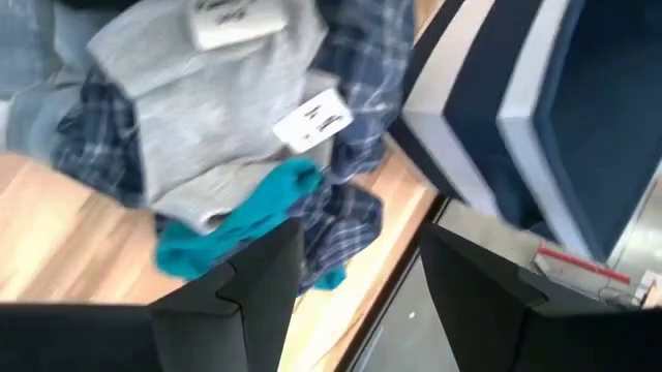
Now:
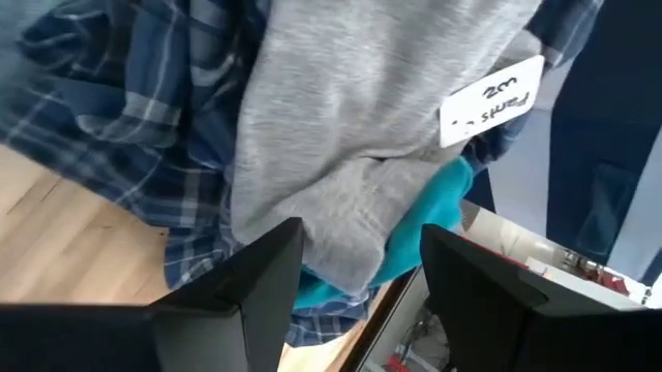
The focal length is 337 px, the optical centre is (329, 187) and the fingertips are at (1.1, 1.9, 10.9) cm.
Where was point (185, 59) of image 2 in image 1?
[114, 127]
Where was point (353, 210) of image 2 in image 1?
[221, 192]
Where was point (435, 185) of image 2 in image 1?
[272, 175]
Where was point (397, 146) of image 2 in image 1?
[255, 155]
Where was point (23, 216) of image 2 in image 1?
[86, 213]
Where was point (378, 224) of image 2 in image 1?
[232, 200]
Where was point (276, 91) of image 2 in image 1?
[154, 135]
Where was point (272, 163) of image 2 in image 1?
[162, 170]
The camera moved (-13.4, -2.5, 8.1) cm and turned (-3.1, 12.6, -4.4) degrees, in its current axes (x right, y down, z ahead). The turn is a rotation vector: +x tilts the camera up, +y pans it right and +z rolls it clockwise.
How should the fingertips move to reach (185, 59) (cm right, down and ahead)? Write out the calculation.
Same point in image 1: (114, 127)
Lens distortion: small
Corrected for the turn = (114, 127) rotated by (3.1, -12.6, 4.4) degrees = (-6, 71)
Disparity in x = -6 − 185 = -191 px
Pixels from centre = -6 − 329 = -335 px
Depth = (focal length × move right − pixels from centre × move ahead) / disparity = (337 × (-13.4) − (-335) × 8.1) / (-191) = (-4515.8 − (-2713.5)) / (-191) = -1802.3 / (-191) = 9.4 cm
Right of the camera = (x − centre x) × depth / focal length = (185 − 329) × 9.4 / 337 = -4.0 cm
Down from the camera = (y − centre y) × depth / focal length = (59 − 187) × 9.4 / 337 = -3.6 cm
Offset = (right, down, depth) − fingertips = (-4.0, -3.6, 9.4) − (1.1, 1.9, 10.9) = (-5.1, -5.5, -1.5) cm
Between the fingers? no
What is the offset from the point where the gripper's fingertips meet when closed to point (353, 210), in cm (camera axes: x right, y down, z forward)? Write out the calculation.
Same point in image 1: (221, 192)
Lens distortion: small
Corrected for the turn = (221, 192) rotated by (3.1, -12.6, 4.4) degrees = (132, 161)
Disparity in x = 132 − 353 = -221 px
Pixels from centre = 132 − 329 = -197 px
Depth = (focal length × move right − pixels from centre × move ahead) / disparity = (337 × (-13.4) − (-197) × 8.1) / (-221) = (-4515.8 − (-1595.7)) / (-221) = -2920.1 / (-221) = 13.2 cm
Right of the camera = (x − centre x) × depth / focal length = (353 − 329) × 13.2 / 337 = 0.9 cm
Down from the camera = (y − centre y) × depth / focal length = (210 − 187) × 13.2 / 337 = 0.9 cm
Offset = (right, down, depth) − fingertips = (0.9, 0.9, 13.2) − (1.1, 1.9, 10.9) = (-0.2, -1.0, 2.3) cm
Between the fingers? no
